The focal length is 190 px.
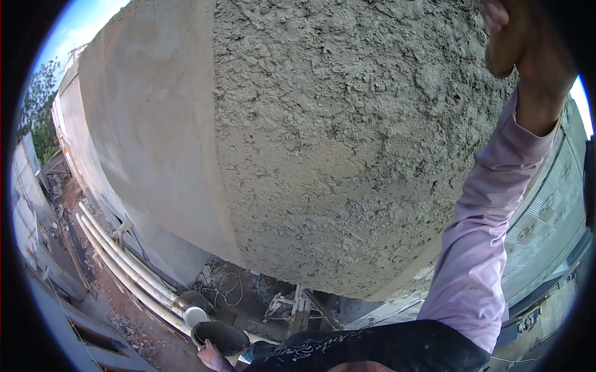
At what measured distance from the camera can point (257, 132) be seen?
20.03 inches

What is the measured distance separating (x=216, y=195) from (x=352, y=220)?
54.1cm

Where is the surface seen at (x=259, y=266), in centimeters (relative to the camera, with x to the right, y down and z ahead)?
(-28.1, 49.7, 106.4)

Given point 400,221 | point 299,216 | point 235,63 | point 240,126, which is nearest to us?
point 235,63

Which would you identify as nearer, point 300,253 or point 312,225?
point 312,225

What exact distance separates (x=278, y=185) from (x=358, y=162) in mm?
266

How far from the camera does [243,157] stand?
1.895ft

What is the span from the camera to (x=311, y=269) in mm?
925

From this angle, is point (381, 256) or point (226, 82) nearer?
point (226, 82)

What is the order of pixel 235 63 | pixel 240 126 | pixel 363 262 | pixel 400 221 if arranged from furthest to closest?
pixel 363 262 > pixel 400 221 > pixel 240 126 > pixel 235 63

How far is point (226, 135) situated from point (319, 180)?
318mm

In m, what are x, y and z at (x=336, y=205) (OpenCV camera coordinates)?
(0.099, 0.066, 0.601)

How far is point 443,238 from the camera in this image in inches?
9.87

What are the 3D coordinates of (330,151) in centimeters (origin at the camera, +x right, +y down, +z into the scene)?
(6.6, -8.4, 49.2)

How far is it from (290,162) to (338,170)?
0.135 m

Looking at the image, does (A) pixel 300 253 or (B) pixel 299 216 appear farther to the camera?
(A) pixel 300 253

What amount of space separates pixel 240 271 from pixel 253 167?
4511 millimetres

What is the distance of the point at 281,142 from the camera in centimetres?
51.1

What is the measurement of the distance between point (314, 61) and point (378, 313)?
1.740m

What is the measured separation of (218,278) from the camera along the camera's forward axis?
12.557 ft

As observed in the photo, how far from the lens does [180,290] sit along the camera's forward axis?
3532mm

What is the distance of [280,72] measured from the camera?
1.282ft

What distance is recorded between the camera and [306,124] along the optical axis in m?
0.456
